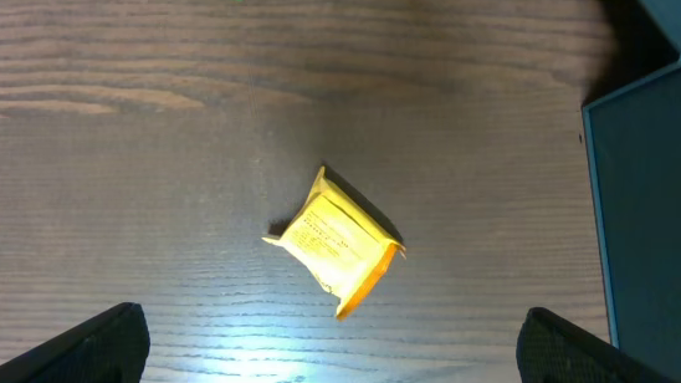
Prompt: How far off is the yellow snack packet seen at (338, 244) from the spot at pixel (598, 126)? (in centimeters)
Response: About 19.1 centimeters, straight-line.

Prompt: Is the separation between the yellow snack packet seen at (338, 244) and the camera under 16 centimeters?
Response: No

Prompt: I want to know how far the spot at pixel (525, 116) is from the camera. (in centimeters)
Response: Estimated at 27.7 centimeters.

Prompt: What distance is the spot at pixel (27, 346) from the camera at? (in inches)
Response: Approximately 10.2 inches.

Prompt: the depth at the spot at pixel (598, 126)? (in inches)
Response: Close to 10.6 inches.

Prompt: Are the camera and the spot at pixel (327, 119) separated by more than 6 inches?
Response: Yes

